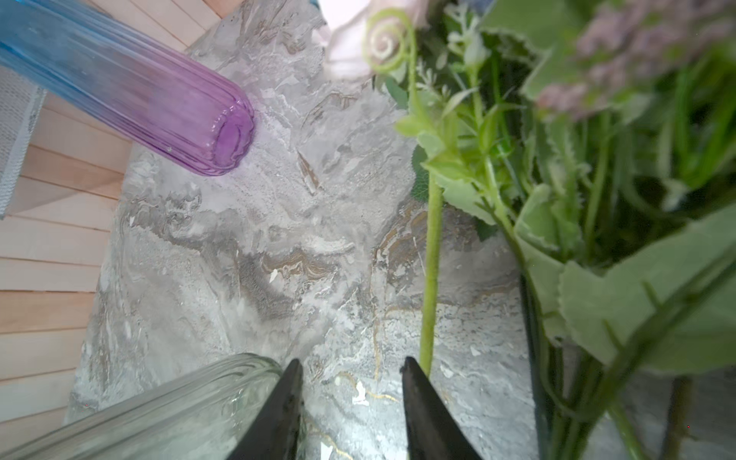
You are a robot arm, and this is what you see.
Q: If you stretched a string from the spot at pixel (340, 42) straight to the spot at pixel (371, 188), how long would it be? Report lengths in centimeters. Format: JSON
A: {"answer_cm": 12.6}
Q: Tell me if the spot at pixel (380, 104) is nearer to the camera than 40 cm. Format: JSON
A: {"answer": true}
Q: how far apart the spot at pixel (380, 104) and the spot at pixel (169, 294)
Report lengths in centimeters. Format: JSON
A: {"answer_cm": 33.3}
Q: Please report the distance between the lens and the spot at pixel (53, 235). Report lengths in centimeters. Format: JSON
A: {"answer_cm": 48.9}
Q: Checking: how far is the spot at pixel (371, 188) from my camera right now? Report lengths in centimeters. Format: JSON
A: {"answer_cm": 19.7}
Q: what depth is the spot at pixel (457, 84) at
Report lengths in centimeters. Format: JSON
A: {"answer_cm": 8.5}
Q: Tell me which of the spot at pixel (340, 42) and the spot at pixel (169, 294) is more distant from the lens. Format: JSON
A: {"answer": "spot at pixel (169, 294)"}
